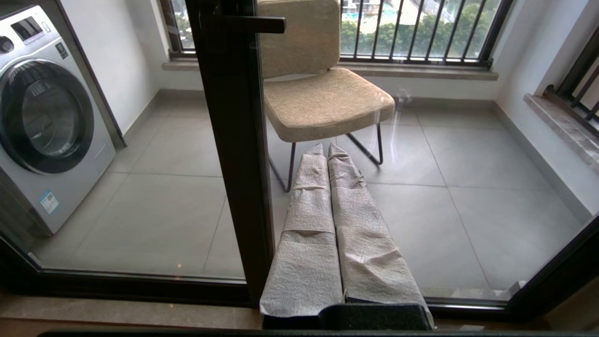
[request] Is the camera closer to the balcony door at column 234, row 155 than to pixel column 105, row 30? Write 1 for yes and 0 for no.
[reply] 1
